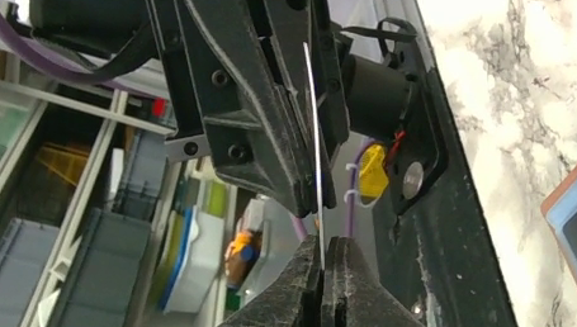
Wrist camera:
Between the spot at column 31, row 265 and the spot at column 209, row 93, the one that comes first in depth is the spot at column 209, row 93.
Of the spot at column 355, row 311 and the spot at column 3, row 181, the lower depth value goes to the spot at column 355, row 311.
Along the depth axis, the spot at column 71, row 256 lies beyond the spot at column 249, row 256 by 4 ft.
